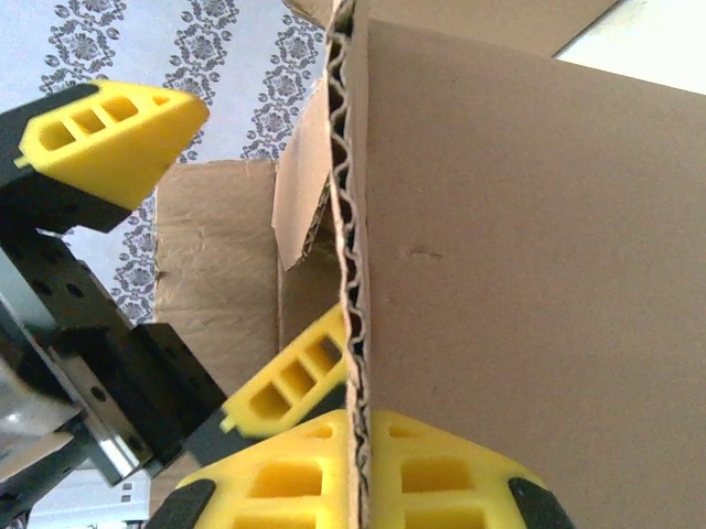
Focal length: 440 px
* **the spot at (125, 297) vs the spot at (52, 21) closest:** the spot at (52, 21)
* **depth reading for the spot at (130, 399):** 0.148 m
* **3D distance between the spot at (130, 399) and the spot at (281, 369):** 0.057 m
* **farther from lens, the spot at (460, 478) or the spot at (281, 369):** the spot at (281, 369)
* **the spot at (380, 442) depth:** 0.076 m
* **the spot at (76, 108) depth:** 0.151 m
